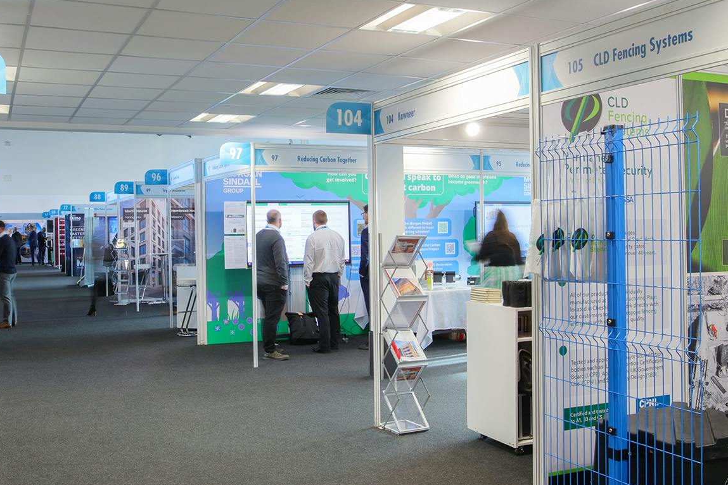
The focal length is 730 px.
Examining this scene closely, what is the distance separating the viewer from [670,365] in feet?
12.7

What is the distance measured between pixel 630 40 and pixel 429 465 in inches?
106

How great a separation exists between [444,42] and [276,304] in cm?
334

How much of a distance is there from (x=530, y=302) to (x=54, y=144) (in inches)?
721

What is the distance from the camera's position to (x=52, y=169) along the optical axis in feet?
65.7

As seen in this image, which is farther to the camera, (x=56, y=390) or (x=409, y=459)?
(x=56, y=390)

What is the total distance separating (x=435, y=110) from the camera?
4.75m

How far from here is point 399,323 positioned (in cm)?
525

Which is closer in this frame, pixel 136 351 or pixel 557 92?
pixel 557 92

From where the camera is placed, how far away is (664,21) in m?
3.17

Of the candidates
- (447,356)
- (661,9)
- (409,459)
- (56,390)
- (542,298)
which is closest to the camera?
(661,9)

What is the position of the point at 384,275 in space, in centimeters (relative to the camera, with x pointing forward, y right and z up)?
(545, 15, -25)

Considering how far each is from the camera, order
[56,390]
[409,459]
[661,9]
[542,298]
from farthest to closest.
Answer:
[56,390], [409,459], [542,298], [661,9]

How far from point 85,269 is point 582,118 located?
1685 cm

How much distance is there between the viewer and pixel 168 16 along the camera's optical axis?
5.61 m

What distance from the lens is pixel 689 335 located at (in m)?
3.86

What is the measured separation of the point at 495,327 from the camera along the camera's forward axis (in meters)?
4.90

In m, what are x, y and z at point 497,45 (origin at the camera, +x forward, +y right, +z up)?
(7.04, 1.28, 1.91)

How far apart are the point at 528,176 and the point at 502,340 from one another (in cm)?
540

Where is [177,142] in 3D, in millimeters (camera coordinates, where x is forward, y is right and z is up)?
(20086, -5225, 2788)

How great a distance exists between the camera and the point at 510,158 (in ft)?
30.7

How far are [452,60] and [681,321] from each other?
4.61 meters

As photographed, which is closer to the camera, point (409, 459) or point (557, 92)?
point (557, 92)
